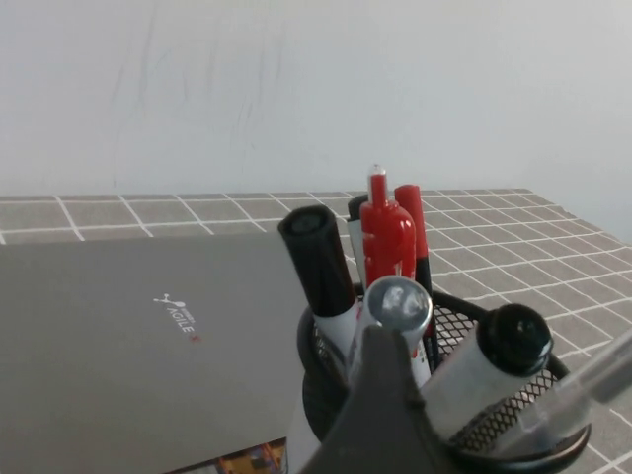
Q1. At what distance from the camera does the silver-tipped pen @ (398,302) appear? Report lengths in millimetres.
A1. about 133mm

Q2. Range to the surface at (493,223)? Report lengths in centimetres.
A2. about 64.7cm

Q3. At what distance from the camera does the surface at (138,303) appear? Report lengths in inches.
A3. about 14.2in

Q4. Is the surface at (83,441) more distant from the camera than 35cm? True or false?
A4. false

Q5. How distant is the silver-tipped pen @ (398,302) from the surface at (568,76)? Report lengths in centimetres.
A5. about 71.5cm

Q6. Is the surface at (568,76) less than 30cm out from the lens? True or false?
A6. false

